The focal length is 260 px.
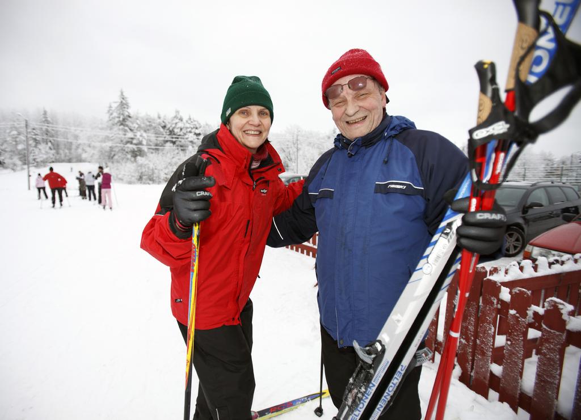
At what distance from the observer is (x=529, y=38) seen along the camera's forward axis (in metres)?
0.83

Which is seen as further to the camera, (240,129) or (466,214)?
(240,129)

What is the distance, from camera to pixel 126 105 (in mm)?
41625

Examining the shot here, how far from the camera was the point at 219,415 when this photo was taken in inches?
70.7

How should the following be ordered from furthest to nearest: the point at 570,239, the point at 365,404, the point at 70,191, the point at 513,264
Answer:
the point at 70,191, the point at 570,239, the point at 513,264, the point at 365,404

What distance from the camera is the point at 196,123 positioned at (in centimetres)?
4653

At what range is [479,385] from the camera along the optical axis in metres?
2.51

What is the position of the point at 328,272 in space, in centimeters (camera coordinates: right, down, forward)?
(25, 41, 176)

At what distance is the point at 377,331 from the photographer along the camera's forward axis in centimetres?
155

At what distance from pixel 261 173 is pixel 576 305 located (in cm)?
407

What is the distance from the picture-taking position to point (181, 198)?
1621mm

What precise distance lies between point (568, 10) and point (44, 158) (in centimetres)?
6273

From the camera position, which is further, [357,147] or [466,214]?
[357,147]

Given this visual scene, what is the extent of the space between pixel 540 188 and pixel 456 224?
7.92 meters

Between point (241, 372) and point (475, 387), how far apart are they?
89.9 inches

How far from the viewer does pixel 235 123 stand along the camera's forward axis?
2074 mm

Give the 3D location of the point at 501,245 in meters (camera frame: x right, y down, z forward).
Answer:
(0.89, 0.15, 1.12)

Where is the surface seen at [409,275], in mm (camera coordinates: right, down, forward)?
(687, 375, 1522)

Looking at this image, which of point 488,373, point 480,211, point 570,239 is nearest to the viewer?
point 480,211

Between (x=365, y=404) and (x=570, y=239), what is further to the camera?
(x=570, y=239)

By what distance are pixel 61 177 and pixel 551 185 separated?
21.2m

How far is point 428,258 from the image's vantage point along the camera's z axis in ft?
4.22

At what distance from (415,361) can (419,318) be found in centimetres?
32
